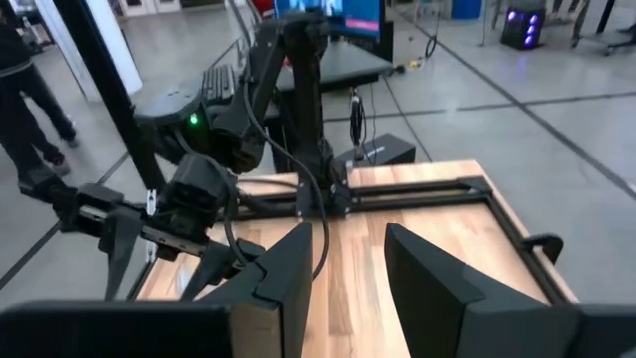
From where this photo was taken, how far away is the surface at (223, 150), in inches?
About 16.0 inches.
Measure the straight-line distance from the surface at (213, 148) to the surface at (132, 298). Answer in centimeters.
About 40.1 centimeters.
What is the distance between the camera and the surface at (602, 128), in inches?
About 102.3 inches.
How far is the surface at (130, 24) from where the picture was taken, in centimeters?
About 510.2 centimeters.
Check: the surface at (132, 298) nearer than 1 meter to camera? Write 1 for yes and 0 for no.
1
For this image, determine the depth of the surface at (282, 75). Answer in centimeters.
About 115.6 centimeters.
